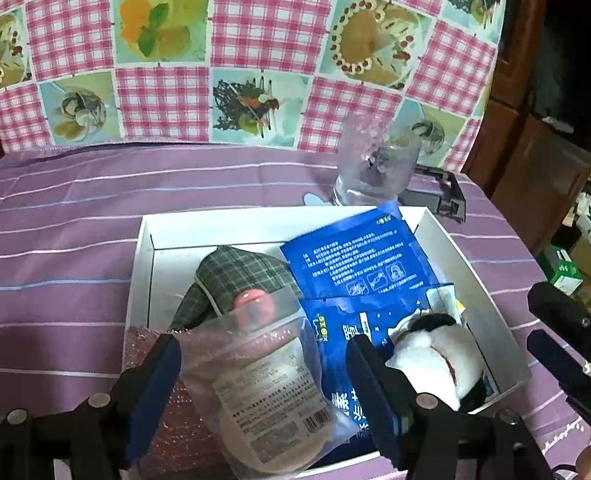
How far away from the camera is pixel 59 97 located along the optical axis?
11.71 inches

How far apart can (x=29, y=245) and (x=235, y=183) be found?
24.6 cm

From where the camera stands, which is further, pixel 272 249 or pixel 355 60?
pixel 355 60

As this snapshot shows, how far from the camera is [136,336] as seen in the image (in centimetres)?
14.9

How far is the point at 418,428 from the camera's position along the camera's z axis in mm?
67

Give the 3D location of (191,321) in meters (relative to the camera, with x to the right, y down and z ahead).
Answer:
(-0.061, 0.048, 0.171)

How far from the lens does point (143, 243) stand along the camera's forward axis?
21.2 cm

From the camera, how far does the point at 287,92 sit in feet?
1.190

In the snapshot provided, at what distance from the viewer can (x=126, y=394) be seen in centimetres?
6.8

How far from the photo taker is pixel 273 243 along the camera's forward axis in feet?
0.905

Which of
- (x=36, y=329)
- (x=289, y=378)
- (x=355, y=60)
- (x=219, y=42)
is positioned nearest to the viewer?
(x=289, y=378)

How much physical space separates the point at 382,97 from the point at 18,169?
55.5cm

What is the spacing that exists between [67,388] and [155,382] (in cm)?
14.4

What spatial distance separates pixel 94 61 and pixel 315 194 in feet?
1.084

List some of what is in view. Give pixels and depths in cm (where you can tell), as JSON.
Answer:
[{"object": "clear textured glass", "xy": [376, 164]}, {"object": "pink glittery cloth", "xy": [175, 429], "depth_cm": 12.0}, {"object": "pink checkered cloth", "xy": [245, 38], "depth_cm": 29.4}, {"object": "black clip", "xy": [441, 194]}, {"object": "clear plastic pouch", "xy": [270, 384]}, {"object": "white box", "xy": [467, 272], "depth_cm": 24.3}]

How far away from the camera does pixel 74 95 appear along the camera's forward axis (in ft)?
0.998

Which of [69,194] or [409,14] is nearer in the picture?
[409,14]

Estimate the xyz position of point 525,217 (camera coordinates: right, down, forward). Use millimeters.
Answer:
(564, -63, 596)
